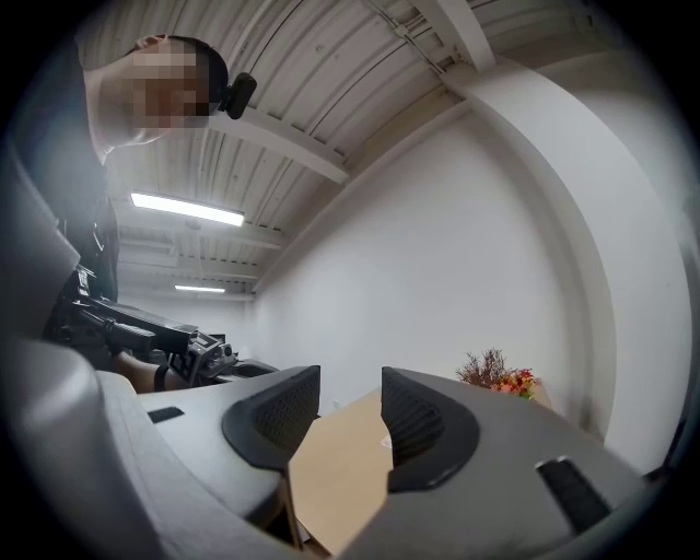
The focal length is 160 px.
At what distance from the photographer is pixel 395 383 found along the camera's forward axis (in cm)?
8.5

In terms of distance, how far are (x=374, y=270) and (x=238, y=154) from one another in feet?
6.32

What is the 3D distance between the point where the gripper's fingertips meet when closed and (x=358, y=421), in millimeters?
845

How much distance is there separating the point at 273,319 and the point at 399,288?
258.1 centimetres

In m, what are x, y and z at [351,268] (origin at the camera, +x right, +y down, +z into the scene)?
(0.002, -0.131, 1.640)

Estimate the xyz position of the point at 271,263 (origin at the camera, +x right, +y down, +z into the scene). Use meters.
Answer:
(-1.619, -0.379, 3.153)

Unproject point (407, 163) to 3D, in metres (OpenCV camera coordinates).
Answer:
(0.516, -1.090, 1.287)

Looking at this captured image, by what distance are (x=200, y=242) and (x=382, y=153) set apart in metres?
3.45

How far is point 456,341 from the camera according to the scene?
889mm

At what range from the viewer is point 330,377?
165.8 centimetres

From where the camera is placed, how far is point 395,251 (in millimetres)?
1308

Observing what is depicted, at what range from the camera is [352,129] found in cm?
136.5

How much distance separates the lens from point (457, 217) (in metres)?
0.97

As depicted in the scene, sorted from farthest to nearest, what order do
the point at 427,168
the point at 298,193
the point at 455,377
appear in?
the point at 298,193
the point at 427,168
the point at 455,377

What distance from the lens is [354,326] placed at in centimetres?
151.7

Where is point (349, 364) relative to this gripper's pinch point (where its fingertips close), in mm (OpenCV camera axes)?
(-12, 751, 1389)

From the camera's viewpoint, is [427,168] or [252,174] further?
[252,174]

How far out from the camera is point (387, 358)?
1221mm

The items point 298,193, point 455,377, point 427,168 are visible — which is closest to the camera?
point 455,377

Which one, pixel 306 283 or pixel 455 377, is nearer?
pixel 455 377

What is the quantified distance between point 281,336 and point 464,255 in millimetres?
2773

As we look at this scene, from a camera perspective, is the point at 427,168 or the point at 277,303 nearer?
the point at 427,168

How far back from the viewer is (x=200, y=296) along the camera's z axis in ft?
11.39

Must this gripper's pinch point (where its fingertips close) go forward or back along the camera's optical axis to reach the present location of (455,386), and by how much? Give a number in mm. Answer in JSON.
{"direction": "back", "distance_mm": 41}

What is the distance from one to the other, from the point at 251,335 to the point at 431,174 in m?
5.17

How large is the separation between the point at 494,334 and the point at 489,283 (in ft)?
0.96

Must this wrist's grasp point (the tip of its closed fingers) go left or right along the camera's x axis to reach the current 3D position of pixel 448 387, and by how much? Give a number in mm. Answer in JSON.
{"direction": "right", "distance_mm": 55}
